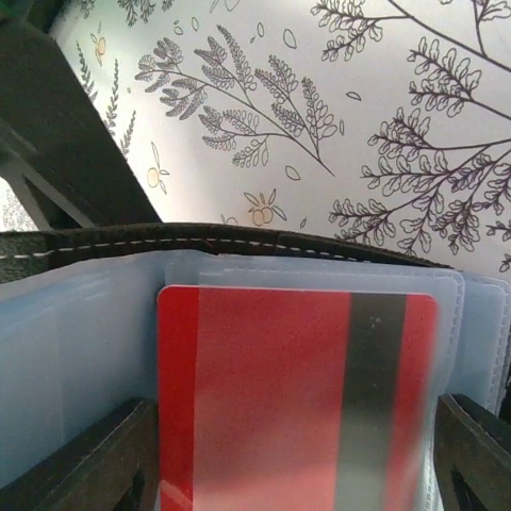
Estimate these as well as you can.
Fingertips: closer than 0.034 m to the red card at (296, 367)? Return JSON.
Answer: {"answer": true}
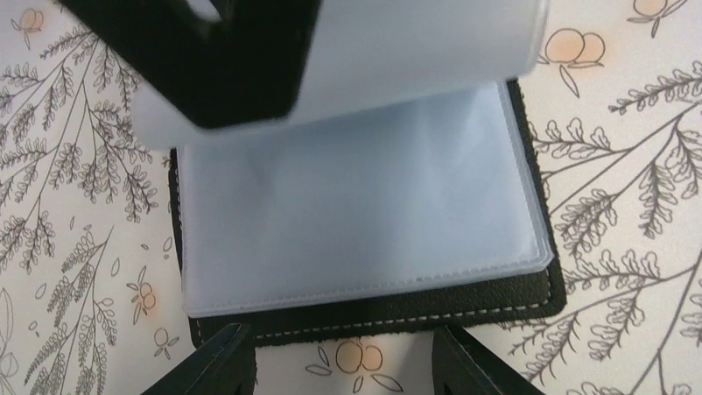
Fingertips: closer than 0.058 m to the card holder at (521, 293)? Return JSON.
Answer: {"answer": true}
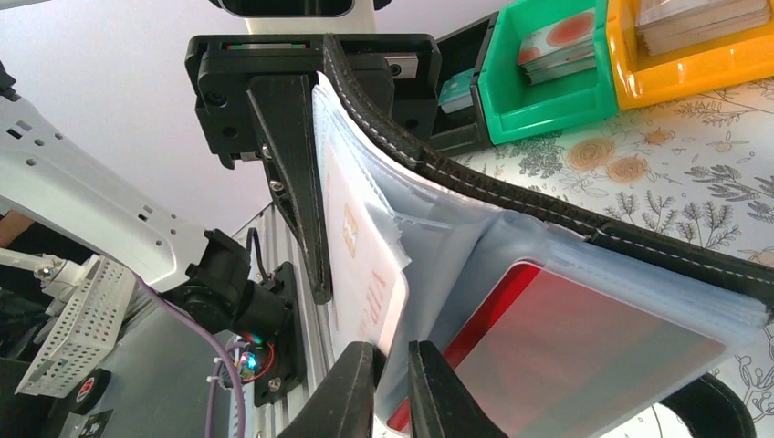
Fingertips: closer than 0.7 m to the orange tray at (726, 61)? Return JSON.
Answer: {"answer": true}
